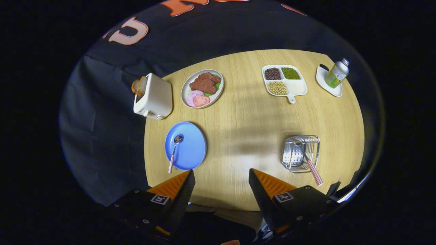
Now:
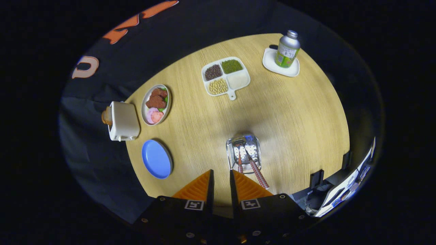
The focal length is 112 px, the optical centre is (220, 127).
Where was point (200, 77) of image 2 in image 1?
[259, 75]
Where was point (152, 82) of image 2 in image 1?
[199, 67]
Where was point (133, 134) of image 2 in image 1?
[162, 112]
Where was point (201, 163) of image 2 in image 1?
[241, 159]
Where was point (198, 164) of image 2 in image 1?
[238, 160]
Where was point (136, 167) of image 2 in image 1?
[149, 150]
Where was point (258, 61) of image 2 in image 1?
[311, 76]
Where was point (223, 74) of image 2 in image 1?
[283, 78]
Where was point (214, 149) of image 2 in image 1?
[262, 146]
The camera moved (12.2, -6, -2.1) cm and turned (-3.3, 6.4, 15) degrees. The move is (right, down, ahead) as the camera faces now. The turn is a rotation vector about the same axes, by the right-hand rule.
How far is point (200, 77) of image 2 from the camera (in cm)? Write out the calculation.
Match in image 1: (259, 75)
Lens distortion: too large to triangulate
Depth ≈ 38.4 cm
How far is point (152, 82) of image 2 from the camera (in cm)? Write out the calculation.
Match in image 1: (199, 67)
Lens distortion: too large to triangulate
Depth ≈ 47.7 cm
